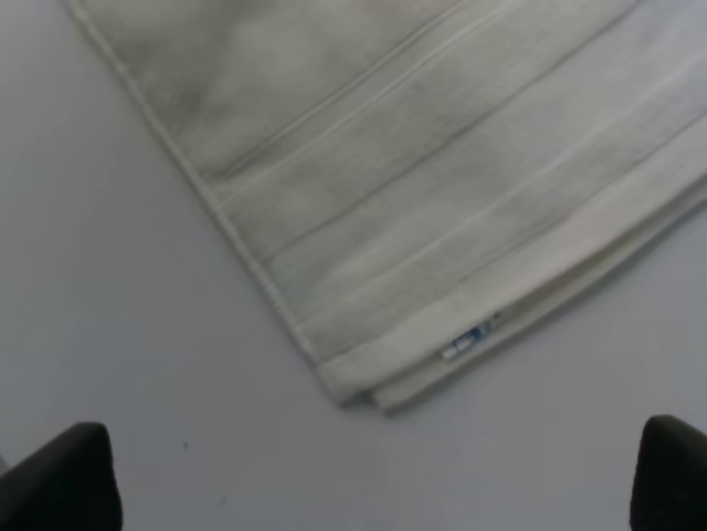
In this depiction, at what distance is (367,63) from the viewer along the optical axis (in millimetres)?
271

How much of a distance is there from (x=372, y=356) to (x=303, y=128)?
96mm

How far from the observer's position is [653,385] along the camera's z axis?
260 mm

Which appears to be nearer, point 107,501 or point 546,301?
point 107,501

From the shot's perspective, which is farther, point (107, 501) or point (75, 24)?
point (75, 24)

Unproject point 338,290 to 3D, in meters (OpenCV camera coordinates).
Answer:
(-0.007, 0.009, 0.270)

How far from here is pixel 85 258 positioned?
0.278 metres

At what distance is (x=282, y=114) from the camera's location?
27.3 cm

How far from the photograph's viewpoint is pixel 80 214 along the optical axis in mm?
278

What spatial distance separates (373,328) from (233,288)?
2.34 inches

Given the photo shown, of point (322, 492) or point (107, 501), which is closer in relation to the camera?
point (107, 501)

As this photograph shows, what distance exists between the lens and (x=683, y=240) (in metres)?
0.259

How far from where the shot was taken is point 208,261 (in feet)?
0.901

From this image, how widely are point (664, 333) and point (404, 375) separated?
0.330 feet

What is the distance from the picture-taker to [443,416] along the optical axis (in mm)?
266

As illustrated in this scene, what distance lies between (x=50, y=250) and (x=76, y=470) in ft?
0.675

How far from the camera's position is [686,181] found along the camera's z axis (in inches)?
10.19

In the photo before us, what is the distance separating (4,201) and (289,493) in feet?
0.548

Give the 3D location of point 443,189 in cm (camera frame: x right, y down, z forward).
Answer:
(3.5, -3.1, 26.7)

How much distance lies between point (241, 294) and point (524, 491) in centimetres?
13.6

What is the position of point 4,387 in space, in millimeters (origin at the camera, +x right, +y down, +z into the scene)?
(-145, 49, 280)
